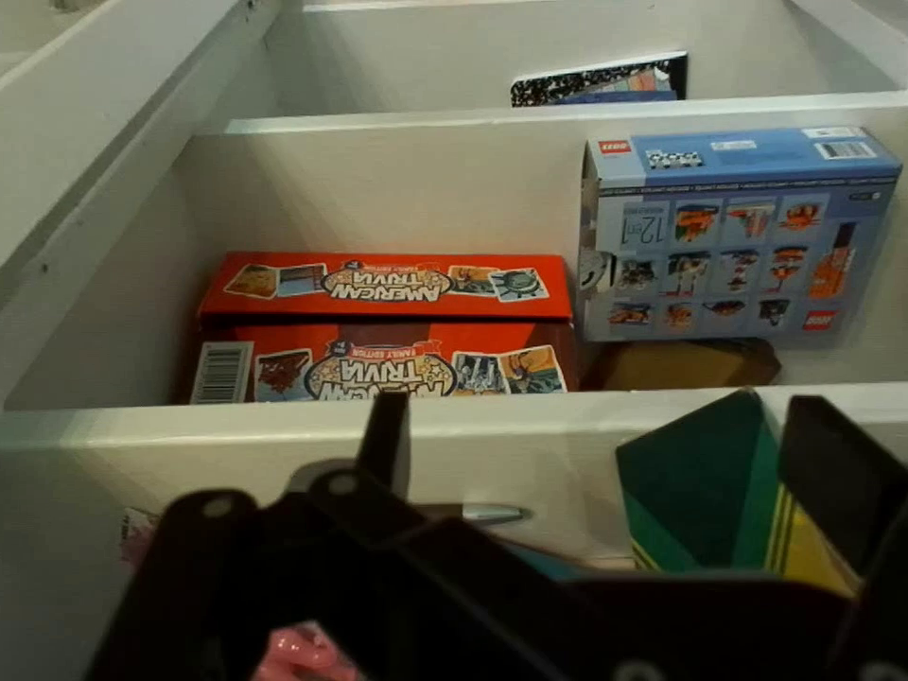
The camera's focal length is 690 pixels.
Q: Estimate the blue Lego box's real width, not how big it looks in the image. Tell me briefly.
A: Somewhere near 0.197 m.
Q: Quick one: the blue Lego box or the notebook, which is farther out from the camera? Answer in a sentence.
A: The notebook is further.
